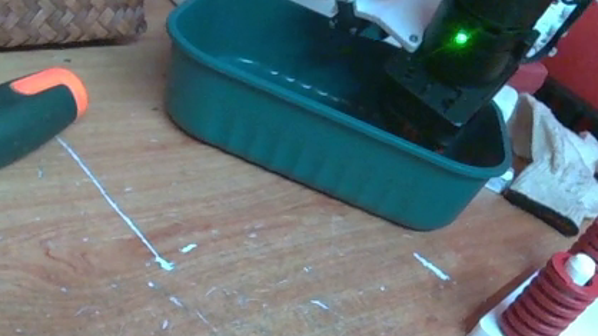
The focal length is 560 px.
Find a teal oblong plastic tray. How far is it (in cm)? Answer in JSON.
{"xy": [259, 43], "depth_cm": 46.7}
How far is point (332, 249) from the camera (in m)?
0.340
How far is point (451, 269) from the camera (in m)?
0.365
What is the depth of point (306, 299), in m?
0.301
